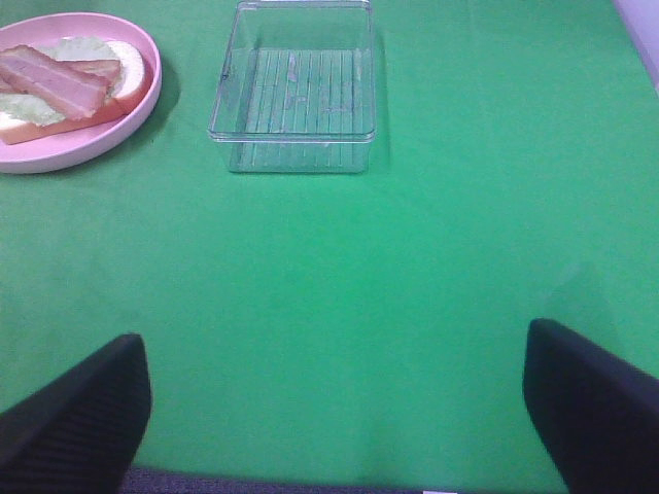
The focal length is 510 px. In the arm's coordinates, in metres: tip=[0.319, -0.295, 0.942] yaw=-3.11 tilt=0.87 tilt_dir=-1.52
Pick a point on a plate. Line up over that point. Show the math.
Plate: at (58, 151)
Spot straight below the gripper: (327, 455)
Error right in the picture: about -0.219 m
Error up in the picture: about 0.230 m
Picture right, in the arm's axes = (cos(yaw), sin(yaw)) = (cos(-3.11), sin(-3.11)) = (-1.000, -0.032)
Picture up, in the arm's axes = (-sin(yaw), cos(yaw)) = (0.032, -1.000)
Move = error right * picture right + error up * picture up = -0.219 * (-1.000, -0.032) + 0.230 * (0.032, -1.000) = (0.226, -0.223) m
Target = tip + move = (0.319, -0.295) + (0.226, -0.223) = (0.545, -0.518) m
Distance to move = sqrt(0.226^2 + (-0.223)^2) = 0.317 m
Lined up already (within 0.02 m)? 0.317 >= 0.02, so no
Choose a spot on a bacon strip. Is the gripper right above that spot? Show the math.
Bacon strip: at (76, 93)
Spot straight below the gripper: (327, 455)
Error right in the picture: about -0.222 m
Error up in the picture: about 0.299 m
Picture right, in the arm's axes = (cos(yaw), sin(yaw)) = (cos(-3.11), sin(-3.11)) = (-1.000, -0.032)
Picture up, in the arm's axes = (-sin(yaw), cos(yaw)) = (0.032, -1.000)
Move = error right * picture right + error up * picture up = -0.222 * (-1.000, -0.032) + 0.299 * (0.032, -1.000) = (0.232, -0.292) m
Target = tip + move = (0.319, -0.295) + (0.232, -0.292) = (0.551, -0.587) m
Distance to move = sqrt(0.232^2 + (-0.292)^2) = 0.373 m
Lined up (within 0.02 m)? 0.373 >= 0.02, so no
